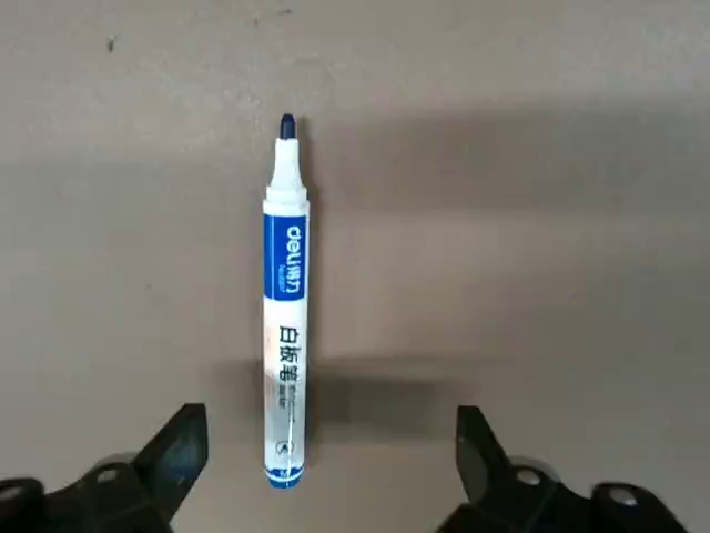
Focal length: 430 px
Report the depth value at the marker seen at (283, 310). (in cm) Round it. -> 14 cm
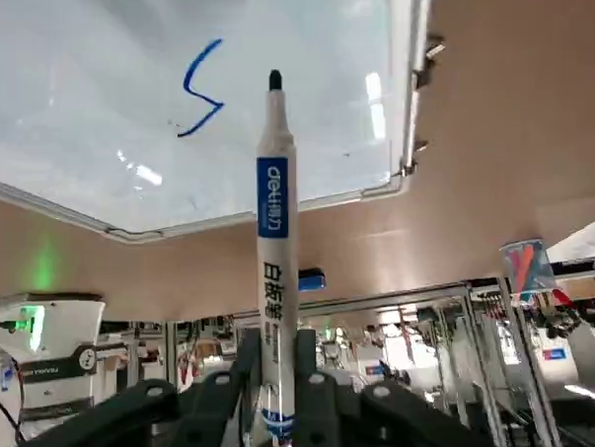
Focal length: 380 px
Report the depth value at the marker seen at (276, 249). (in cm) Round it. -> 13 cm
